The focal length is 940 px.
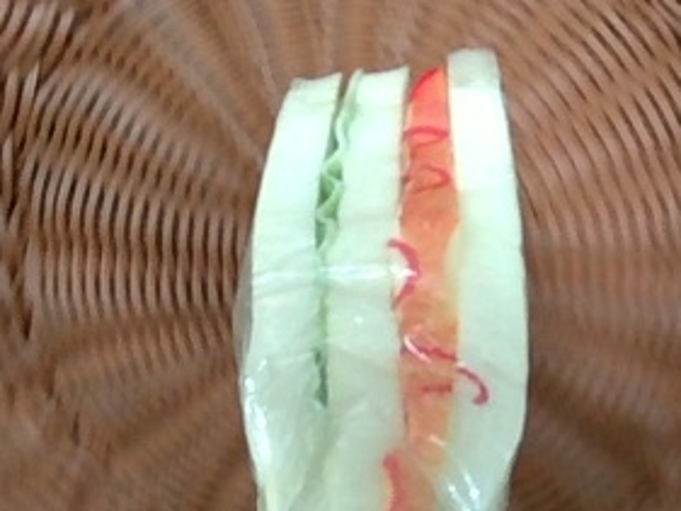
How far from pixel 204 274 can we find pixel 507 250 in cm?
15.4

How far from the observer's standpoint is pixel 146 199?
0.29 metres

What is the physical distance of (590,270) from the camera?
0.27 m

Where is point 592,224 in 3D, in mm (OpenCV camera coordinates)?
(73, -9, 266)

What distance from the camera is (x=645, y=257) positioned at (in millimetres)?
264

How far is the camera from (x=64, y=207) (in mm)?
297

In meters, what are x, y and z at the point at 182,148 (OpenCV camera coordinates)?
(-0.046, -0.032, 0.287)

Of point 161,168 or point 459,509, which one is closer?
point 459,509

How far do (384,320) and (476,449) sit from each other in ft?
0.08

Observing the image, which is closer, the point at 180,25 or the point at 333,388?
the point at 333,388

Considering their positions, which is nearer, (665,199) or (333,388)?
(333,388)

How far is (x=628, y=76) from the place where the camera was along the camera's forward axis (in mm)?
260

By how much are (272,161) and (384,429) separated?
2.07 inches

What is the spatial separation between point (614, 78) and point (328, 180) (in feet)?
0.43

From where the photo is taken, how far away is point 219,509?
298 mm

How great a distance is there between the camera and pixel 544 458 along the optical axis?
0.28 m

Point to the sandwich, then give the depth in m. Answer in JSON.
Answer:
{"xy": [388, 332], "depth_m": 0.148}

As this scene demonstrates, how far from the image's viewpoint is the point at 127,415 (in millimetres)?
301
